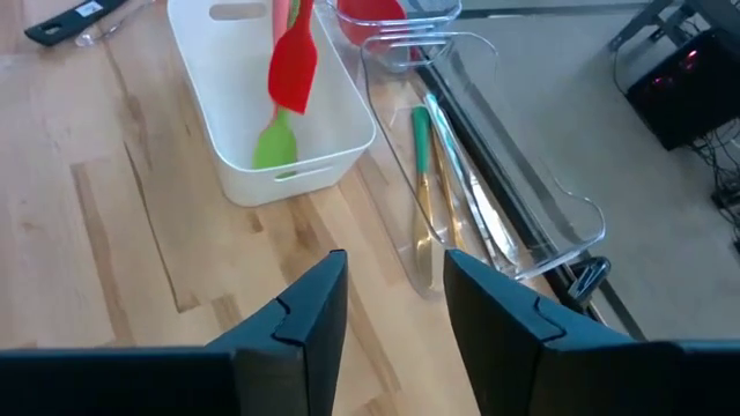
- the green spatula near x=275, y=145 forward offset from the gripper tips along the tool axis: 0.259 m.
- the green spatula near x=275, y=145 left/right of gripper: Left.
